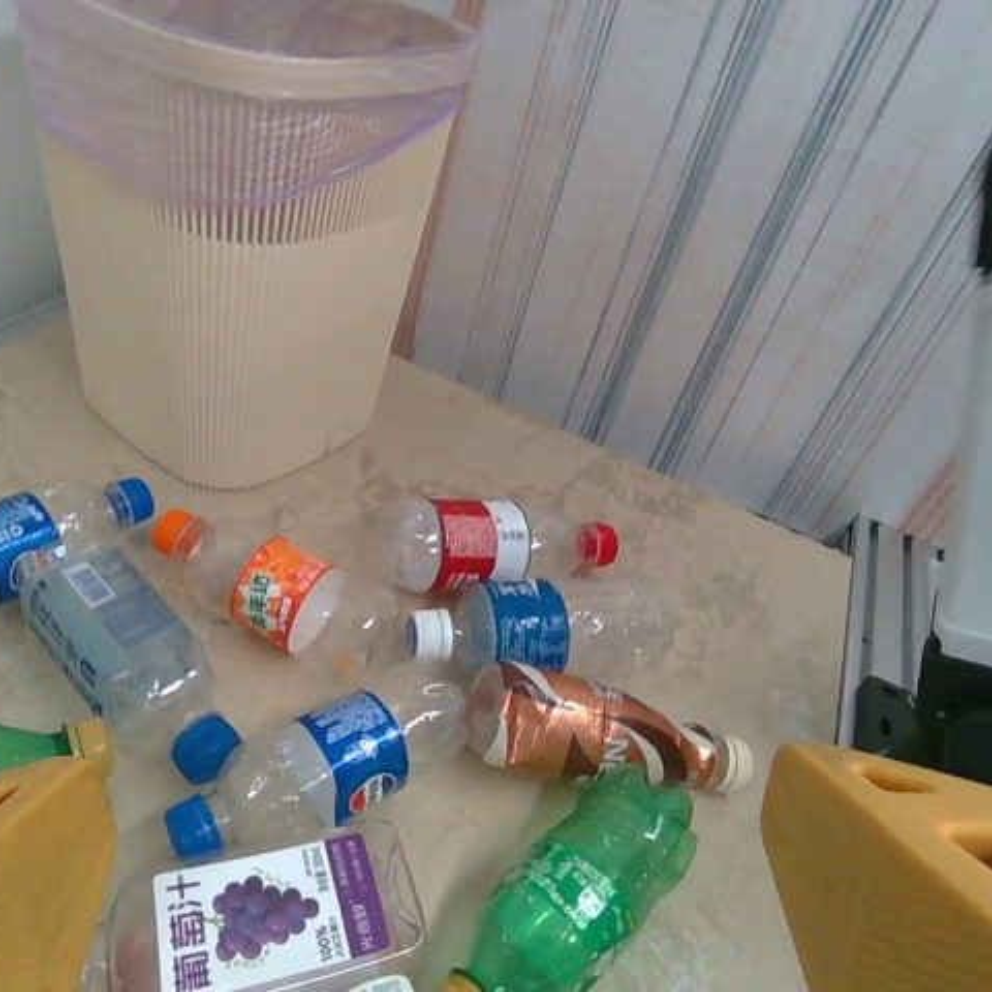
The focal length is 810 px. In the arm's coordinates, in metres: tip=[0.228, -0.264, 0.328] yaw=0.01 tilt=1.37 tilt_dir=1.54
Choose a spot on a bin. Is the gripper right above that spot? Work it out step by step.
Bin: pixel (246, 149)
Where the gripper would land: below the image
Gap right in the image: about -0.087 m
Gap up in the image: about 0.385 m
Image right, in the arm's axes = (cos(yaw), sin(yaw)) = (cos(0.01), sin(0.01)) = (1.000, 0.010)
Image up, in the arm's axes = (-sin(yaw), cos(yaw)) = (-0.010, 1.000)
Move = gap right * image right + gap up * image up = -0.087 * (1.000, 0.010) + 0.385 * (-0.010, 1.000) = (-0.091, 0.384) m
Target = tip + move = (0.228, -0.264) + (-0.091, 0.384) = (0.137, 0.120) m
Distance to move = sqrt((-0.091)^2 + 0.384^2) = 0.395 m
Lined up (within 0.02 m)? 0.395 >= 0.02, so no
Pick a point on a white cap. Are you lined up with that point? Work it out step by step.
White cap: pixel (428, 629)
Where the gripper would land: below the image
Gap right in the image: about 0.049 m
Gap up in the image: about 0.269 m
Image right, in the arm's axes = (cos(yaw), sin(yaw)) = (cos(0.01), sin(0.01)) = (1.000, 0.010)
Image up, in the arm's axes = (-sin(yaw), cos(yaw)) = (-0.010, 1.000)
Move = gap right * image right + gap up * image up = 0.049 * (1.000, 0.010) + 0.269 * (-0.010, 1.000) = (0.046, 0.269) m
Target = tip + move = (0.228, -0.264) + (0.046, 0.269) = (0.274, 0.005) m
Distance to move = sqrt(0.046^2 + 0.269^2) = 0.273 m
Lined up (within 0.02 m)? 0.273 >= 0.02, so no
